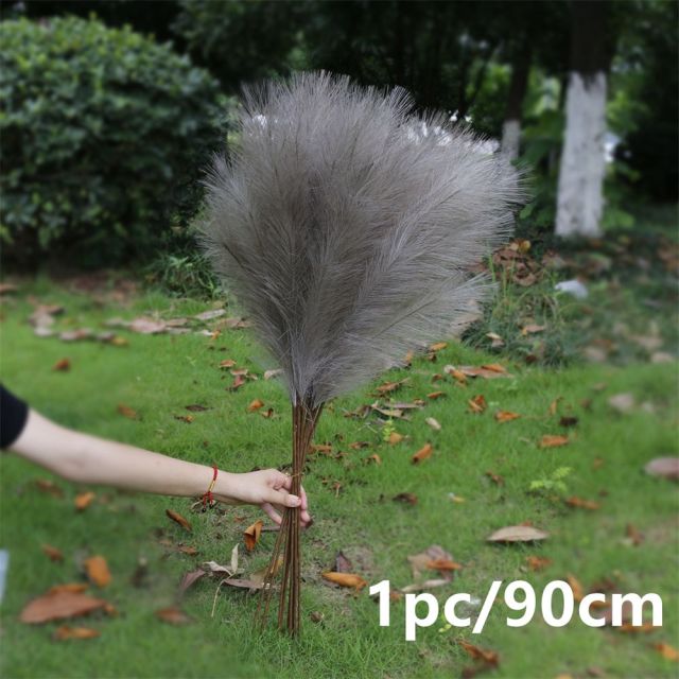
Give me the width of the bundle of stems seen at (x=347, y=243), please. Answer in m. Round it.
Roughly 0.4 meters.
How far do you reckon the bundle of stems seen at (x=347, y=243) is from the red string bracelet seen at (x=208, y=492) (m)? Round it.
Roughly 0.4 meters.
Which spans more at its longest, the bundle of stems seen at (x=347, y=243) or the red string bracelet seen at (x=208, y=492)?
The bundle of stems.
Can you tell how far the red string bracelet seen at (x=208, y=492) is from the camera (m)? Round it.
Roughly 1.7 meters.
